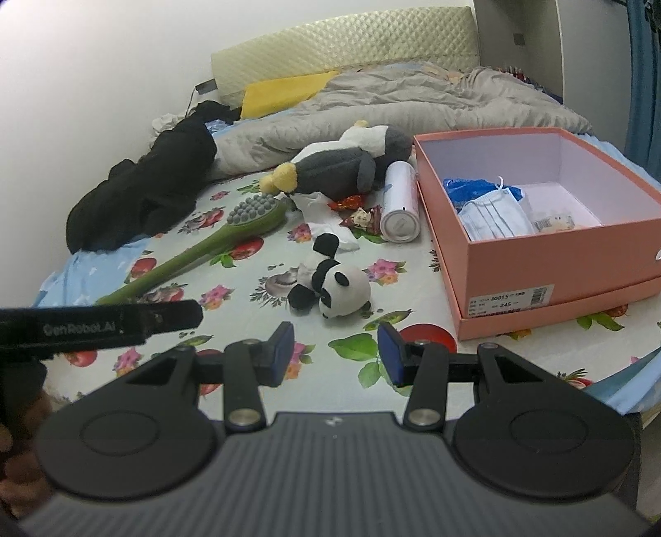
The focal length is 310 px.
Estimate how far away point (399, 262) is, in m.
0.415
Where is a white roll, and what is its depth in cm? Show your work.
Pixel: (400, 220)
Edge pixels: (383, 201), (418, 201)
Apparent span = 418 − 383 = 35 px
Actual span ≈ 5.3 cm
Depth = focal length × actual span ÷ apparent span = 310 × 5.3 ÷ 35 = 46.9 cm
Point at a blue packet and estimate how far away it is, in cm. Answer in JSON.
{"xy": [462, 191], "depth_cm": 42.8}
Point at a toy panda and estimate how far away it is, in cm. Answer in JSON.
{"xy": [341, 288], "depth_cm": 32.2}
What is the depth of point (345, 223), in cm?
49.6
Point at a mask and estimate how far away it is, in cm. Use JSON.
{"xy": [494, 215], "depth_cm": 37.7}
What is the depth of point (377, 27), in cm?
155.3
